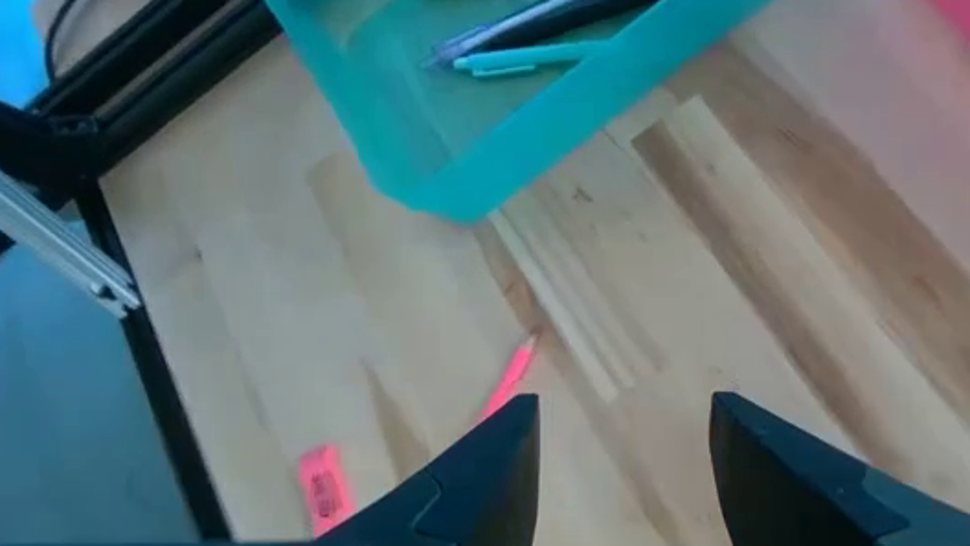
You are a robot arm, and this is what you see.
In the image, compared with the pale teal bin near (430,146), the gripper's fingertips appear lower.
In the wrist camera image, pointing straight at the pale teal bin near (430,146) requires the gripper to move up.
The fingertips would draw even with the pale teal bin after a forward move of 10.8 inches.
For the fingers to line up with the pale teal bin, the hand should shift 3.9 inches left.
